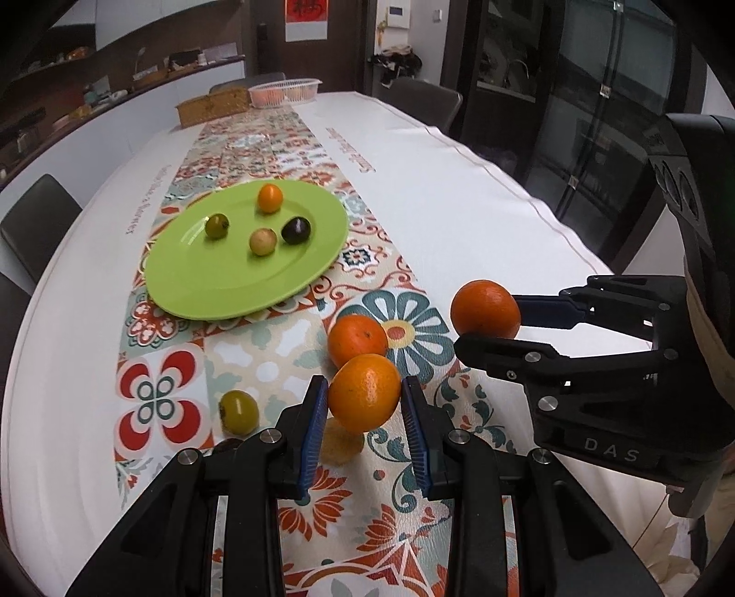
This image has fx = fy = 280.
The spot at 476,349 has a depth from the camera of 5.2 in.
Of the spot at 207,261 and the spot at 365,359, the lower depth value goes to the spot at 365,359.
The z-distance from the camera to the spot at 439,158 is 17.6 in.
